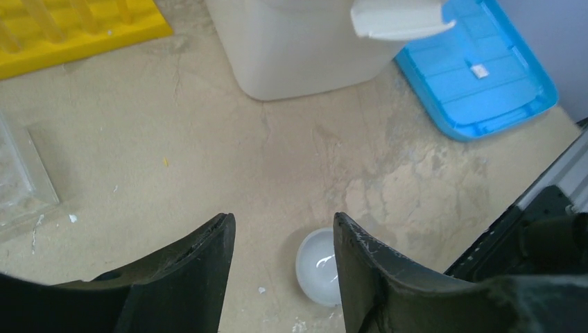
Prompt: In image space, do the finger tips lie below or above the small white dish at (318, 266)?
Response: above

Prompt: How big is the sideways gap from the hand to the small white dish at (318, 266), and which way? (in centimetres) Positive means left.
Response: -2.6

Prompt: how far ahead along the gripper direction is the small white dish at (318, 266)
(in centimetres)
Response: 3.2

